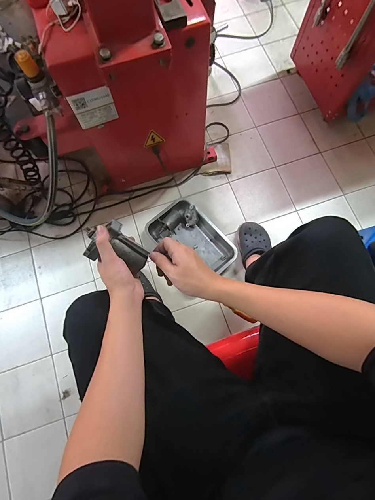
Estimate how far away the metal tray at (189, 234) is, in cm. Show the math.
Edge pixels: (157, 214), (223, 274)
Actual span ≈ 32.3 cm
Apparent span = √((223 - 157)² + (274 - 214)²) = 89 px
Focal length ≈ 260 px
Distance from the camera = focal length × actual span / apparent span = 260 × 32.3 / 89 = 94.4 cm
